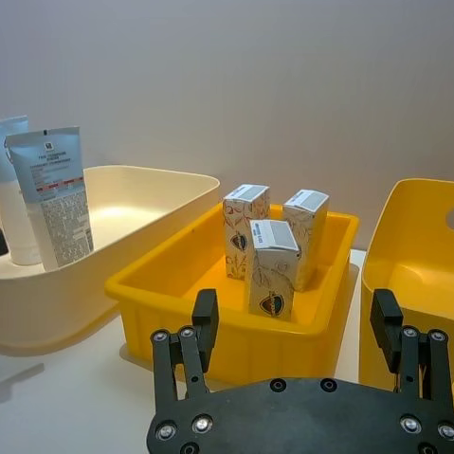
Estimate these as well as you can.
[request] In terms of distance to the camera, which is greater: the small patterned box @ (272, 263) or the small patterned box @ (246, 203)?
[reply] the small patterned box @ (246, 203)
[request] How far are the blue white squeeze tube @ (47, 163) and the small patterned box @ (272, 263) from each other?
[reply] ~9.6 inches
